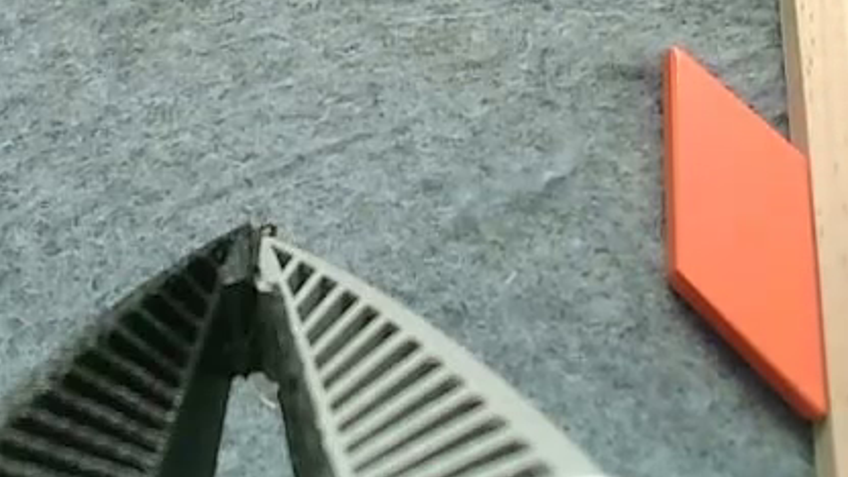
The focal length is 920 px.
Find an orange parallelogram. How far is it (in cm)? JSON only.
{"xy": [745, 231], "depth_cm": 17.3}
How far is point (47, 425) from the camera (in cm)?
8.8
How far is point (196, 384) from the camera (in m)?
0.098
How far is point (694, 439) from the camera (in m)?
0.168
